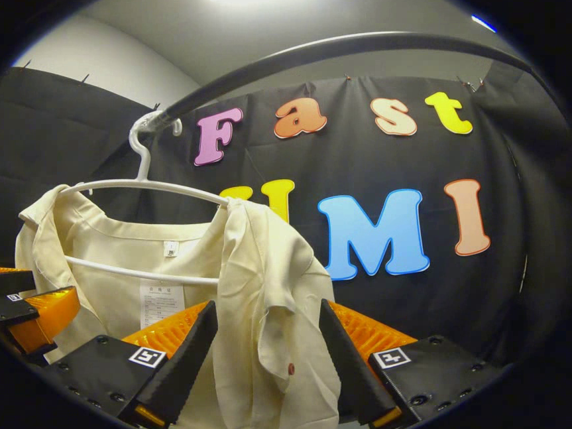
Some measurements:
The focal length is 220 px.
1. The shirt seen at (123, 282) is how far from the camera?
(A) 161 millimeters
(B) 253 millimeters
(A) 161 millimeters
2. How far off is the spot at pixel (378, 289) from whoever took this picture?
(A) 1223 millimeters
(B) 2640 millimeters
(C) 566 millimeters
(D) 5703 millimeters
(C) 566 millimeters
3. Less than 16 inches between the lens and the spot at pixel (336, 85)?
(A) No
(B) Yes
(A) No
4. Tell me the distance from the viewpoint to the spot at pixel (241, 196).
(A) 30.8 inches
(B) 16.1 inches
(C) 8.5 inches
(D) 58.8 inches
(A) 30.8 inches
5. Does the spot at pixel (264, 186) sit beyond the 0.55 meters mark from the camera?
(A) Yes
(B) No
(A) Yes
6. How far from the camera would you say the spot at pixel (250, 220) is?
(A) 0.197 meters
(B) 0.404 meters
(A) 0.197 meters
